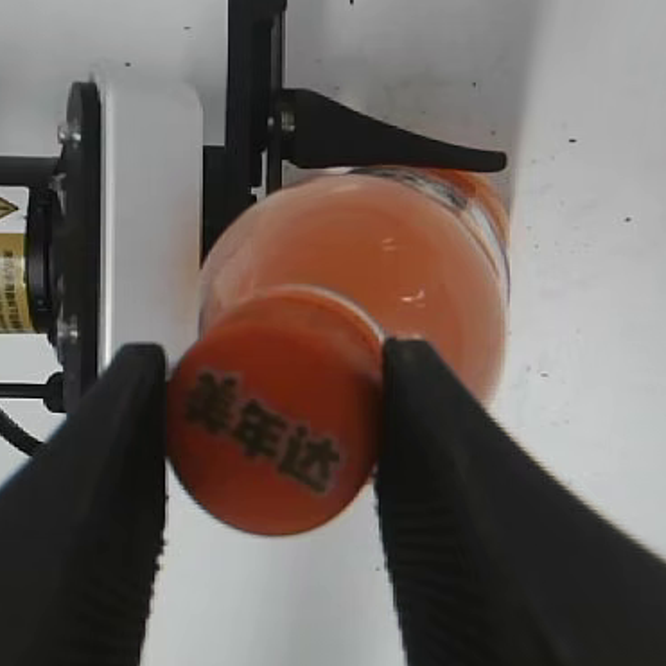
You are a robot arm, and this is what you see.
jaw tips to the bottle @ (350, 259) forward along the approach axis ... 0.036 m
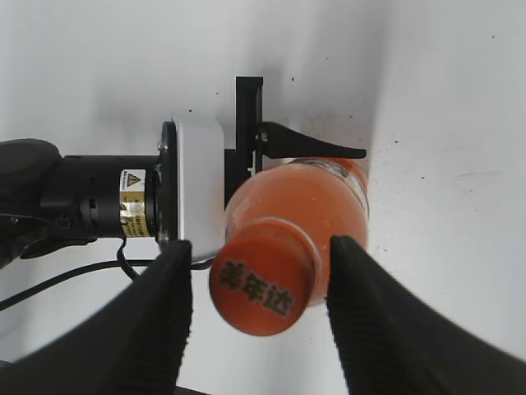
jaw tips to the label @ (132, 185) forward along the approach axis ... 0.128 m
